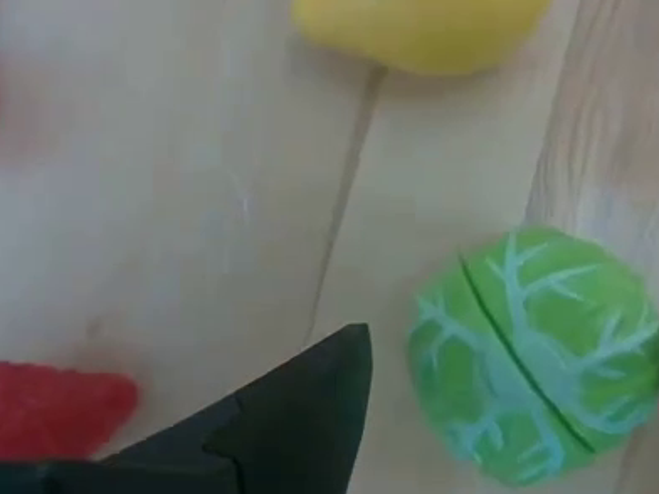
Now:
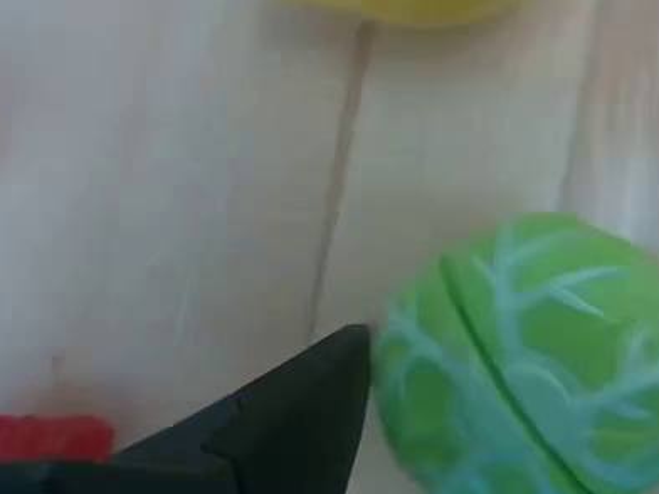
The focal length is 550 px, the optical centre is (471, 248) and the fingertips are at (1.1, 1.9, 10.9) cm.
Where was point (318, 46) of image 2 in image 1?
[335, 86]
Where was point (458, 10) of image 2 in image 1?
[463, 62]
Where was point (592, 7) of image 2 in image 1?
[559, 71]
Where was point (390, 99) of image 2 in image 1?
[392, 134]
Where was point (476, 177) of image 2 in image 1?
[458, 199]
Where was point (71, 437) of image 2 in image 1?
[102, 394]
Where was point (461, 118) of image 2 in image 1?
[449, 152]
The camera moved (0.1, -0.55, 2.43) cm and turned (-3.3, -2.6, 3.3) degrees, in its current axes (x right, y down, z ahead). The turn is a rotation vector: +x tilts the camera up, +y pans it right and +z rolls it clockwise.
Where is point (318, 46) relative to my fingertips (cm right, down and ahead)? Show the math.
Match in image 1: (335, 86)
Lens distortion: small
Corrected for the turn = (335, 86) rotated by (3.3, 2.6, -3.3) degrees = (349, 60)
Parallax in x = 349 - 318 = 31 px
Pixels from centre = 349 - 471 = -122 px
Depth = (focal length * move right - pixels from centre * move ahead) / parallax = (550 * 0.1 - (-122) * 2.43) / 31 = (55 - (-296.46)) / 31 = 351.46 / 31 = 11.3 cm
Right of the camera = (x - centre x) * depth / focal length = (318 - 471) * 11.3 / 550 = -3.1 cm
Down from the camera = (y - centre y) * depth / focal length = (46 - 248) * 11.3 / 550 = -4.2 cm
Offset = (right, down, depth) - fingertips = (-3.1, -4.2, 11.3) - (1.1, 1.9, 10.9) = (-4.2, -6.1, 0.4) cm
Between the fingers? no
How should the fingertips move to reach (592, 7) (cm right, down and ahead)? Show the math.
Match in image 1: (559, 71)
Lens distortion: small
Corrected for the turn = (559, 71) rotated by (3.3, 2.6, -3.3) degrees = (575, 28)
Parallax in y = 28 - 7 = 21 px
Pixels from centre = 28 - 248 = -220 px
Depth = (focal length * move down - pixels from centre * move ahead) / parallax = (550 * (-0.55) - (-220) * 2.43) / 21 = (-302.5 - (-534.6)) / 21 = 232.1 / 21 = 11.1 cm
Right of the camera = (x - centre x) * depth / focal length = (592 - 471) * 11.1 / 550 = 2.4 cm
Down from the camera = (y - centre y) * depth / focal length = (7 - 248) * 11.1 / 550 = -4.9 cm
Offset = (right, down, depth) - fingertips = (2.4, -4.9, 11.1) - (1.1, 1.9, 10.9) = (1.3, -6.8, 0.2) cm
Between the fingers? no
